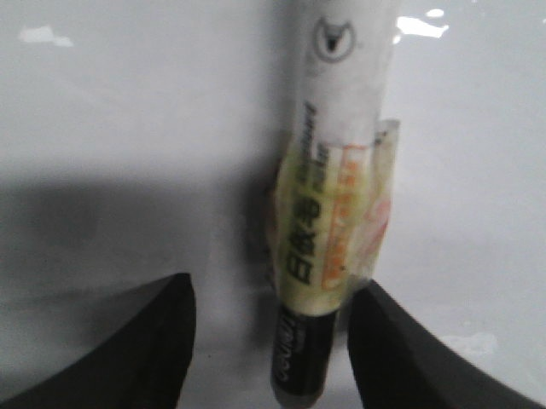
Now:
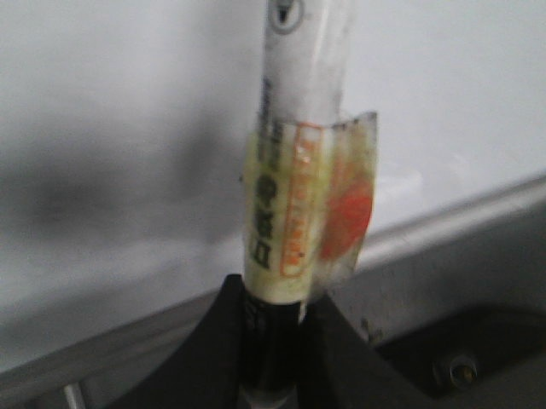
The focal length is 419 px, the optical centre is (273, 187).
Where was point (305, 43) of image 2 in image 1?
moved
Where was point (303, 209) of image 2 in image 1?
moved
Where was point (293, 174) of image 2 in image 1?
moved
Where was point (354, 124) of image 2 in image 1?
moved
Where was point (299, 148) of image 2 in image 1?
moved
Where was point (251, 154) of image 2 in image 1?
moved
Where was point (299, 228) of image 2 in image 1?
moved
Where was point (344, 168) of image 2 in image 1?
moved
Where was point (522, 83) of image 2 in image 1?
out of view
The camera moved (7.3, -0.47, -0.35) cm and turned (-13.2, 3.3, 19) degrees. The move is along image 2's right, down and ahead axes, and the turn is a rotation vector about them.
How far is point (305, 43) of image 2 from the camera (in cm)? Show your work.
Match in image 1: it moved, so can't triangulate
Estimated depth ≈ 6.7 cm
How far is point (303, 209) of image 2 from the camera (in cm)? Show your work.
Match in image 1: it moved, so can't triangulate
Estimated depth ≈ 7.5 cm
